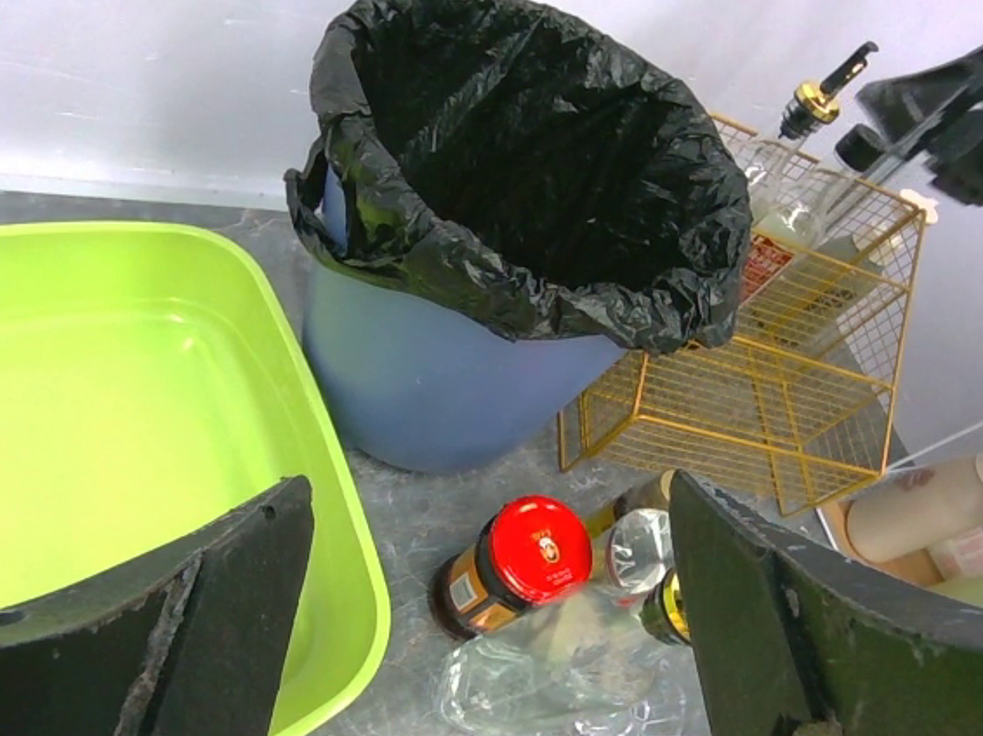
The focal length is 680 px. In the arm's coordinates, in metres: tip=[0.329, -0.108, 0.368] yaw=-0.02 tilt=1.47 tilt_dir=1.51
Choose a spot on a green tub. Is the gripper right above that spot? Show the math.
Green tub: pixel (89, 405)
Going straight down, the gripper lands at: (306, 711)
Gap right in the image ≈ -0.170 m
Gap up in the image ≈ 0.198 m
Image right, in the arm's axes = (cos(yaw), sin(yaw)) = (cos(-0.02), sin(-0.02)) = (1.000, -0.020)
Image up, in the arm's axes = (-sin(yaw), cos(yaw)) = (0.020, 1.000)
Move = gap right × image right + gap up × image up = -0.170 × (1.000, -0.020) + 0.198 × (0.020, 1.000) = (-0.166, 0.201) m
New position = tip + move = (0.329, -0.108) + (-0.166, 0.201) = (0.163, 0.093) m
Distance to move = √((-0.166)² + 0.201²) = 0.261 m
Lined up (within 0.02 m)? 0.261 ≥ 0.02, so no
